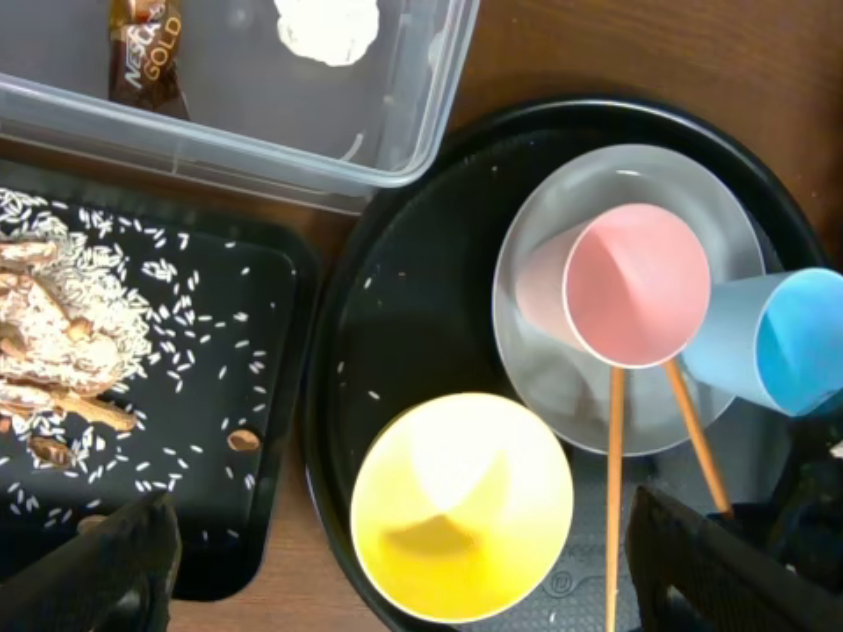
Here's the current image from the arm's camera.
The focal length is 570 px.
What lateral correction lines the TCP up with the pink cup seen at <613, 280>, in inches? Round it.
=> 4 inches to the right or so.
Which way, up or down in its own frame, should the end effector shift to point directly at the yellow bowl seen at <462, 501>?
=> Go down.
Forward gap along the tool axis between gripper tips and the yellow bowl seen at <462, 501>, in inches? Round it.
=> That'd be 7 inches.
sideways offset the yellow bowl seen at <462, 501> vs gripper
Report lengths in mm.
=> Around 33 millimeters to the right.
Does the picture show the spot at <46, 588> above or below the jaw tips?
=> The spot at <46, 588> appears below the jaw tips in the picture.
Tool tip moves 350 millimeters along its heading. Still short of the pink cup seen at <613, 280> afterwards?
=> No
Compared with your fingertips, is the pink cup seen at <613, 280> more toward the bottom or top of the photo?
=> The pink cup seen at <613, 280> is closer to the top edge than the fingertips.
